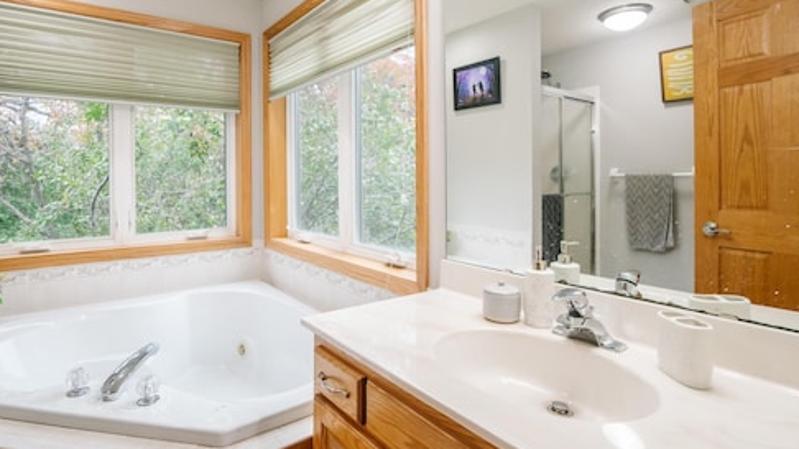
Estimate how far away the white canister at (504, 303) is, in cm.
114.1
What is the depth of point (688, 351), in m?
0.776
